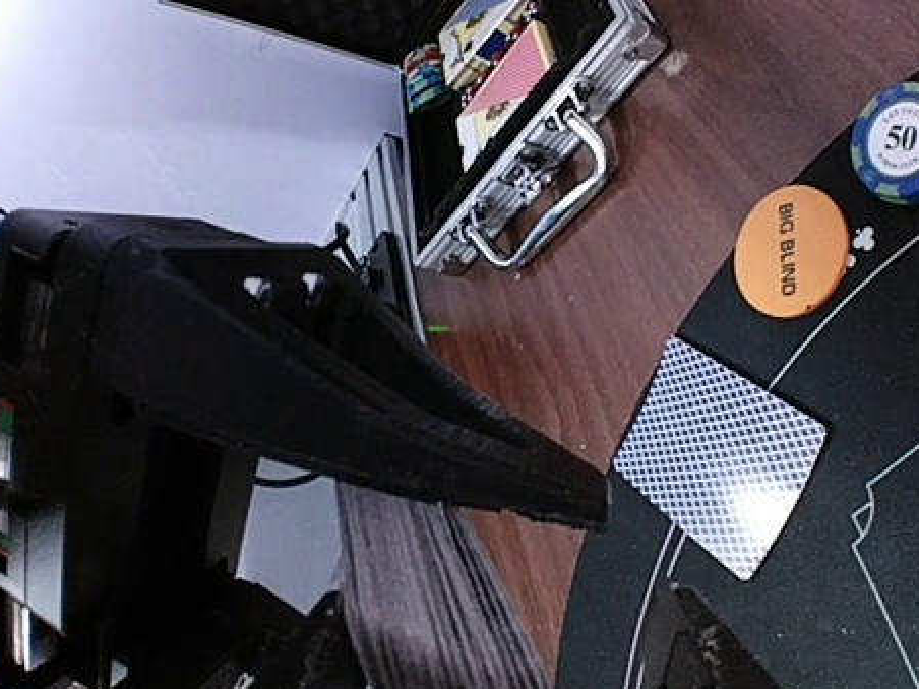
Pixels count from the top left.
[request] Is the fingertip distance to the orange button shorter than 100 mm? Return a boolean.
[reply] False
